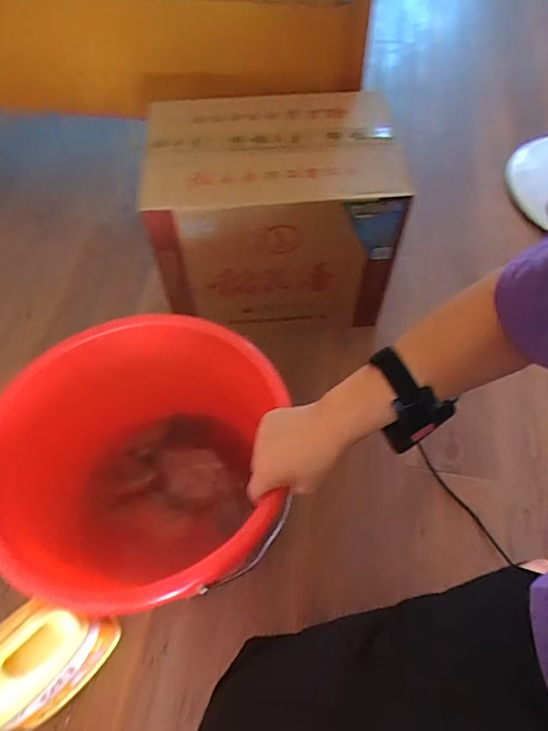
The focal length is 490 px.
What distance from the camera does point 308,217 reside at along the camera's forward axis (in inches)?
27.13

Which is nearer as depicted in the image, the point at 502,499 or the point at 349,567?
the point at 349,567

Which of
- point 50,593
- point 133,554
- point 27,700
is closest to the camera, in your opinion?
point 50,593

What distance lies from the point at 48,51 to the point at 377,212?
0.990m

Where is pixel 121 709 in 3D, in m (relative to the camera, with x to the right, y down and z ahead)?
(-0.190, 0.429, 0.606)

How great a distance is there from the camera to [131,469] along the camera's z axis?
67.8 cm

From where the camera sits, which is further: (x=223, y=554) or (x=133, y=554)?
(x=133, y=554)

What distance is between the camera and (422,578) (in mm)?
696

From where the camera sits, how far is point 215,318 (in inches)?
33.82

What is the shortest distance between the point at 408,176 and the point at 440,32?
3.345ft

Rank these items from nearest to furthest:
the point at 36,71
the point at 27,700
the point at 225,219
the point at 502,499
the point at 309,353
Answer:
the point at 27,700 → the point at 225,219 → the point at 502,499 → the point at 309,353 → the point at 36,71

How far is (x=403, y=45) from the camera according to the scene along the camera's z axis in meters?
1.610

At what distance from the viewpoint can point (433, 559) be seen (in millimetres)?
711

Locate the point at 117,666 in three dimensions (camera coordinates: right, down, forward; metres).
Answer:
(-0.204, 0.391, 0.631)

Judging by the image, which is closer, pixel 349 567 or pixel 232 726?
pixel 232 726

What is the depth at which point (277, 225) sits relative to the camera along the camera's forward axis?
2.291 ft

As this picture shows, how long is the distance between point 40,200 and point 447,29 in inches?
52.54

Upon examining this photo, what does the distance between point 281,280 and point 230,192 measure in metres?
0.180

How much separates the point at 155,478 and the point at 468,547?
18.51 inches

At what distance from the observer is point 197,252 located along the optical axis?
2.396 feet

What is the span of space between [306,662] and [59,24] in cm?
128.8

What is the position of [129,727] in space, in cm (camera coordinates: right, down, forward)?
(-17.7, 44.3, 59.4)

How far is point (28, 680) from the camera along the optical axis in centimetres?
48.4
